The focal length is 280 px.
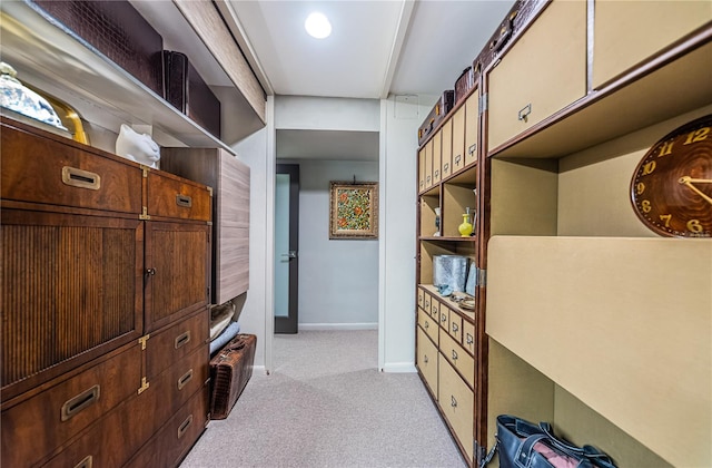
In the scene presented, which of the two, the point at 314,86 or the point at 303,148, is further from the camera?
the point at 303,148

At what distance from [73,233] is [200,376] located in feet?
3.86

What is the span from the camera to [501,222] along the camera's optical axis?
1.31 meters

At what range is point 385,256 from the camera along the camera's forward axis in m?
2.60

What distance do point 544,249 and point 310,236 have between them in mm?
3046

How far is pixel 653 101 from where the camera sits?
785 mm

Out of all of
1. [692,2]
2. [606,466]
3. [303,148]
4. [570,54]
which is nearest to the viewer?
[692,2]

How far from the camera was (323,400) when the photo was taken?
2.12 m

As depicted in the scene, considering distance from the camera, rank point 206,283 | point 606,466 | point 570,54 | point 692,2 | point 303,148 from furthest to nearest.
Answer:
1. point 303,148
2. point 206,283
3. point 606,466
4. point 570,54
5. point 692,2

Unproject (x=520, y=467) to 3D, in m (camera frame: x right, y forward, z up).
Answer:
(0.64, 1.11, -0.91)

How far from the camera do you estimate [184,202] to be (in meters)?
1.55

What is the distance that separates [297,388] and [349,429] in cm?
65

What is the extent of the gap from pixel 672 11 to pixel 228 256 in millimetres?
2290

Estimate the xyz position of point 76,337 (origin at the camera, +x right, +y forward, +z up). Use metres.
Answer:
(-0.93, 0.95, -0.34)

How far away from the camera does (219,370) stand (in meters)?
1.87

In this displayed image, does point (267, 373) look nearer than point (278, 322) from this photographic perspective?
Yes

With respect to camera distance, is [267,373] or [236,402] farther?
[267,373]

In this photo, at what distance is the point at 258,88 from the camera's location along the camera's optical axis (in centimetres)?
232

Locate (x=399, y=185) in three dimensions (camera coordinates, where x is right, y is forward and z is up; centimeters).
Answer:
(40, 260, 44)

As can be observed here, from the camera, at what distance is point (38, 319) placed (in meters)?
0.84

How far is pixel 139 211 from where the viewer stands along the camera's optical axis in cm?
122

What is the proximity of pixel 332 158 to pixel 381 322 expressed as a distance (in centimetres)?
214

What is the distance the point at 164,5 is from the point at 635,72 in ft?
6.09
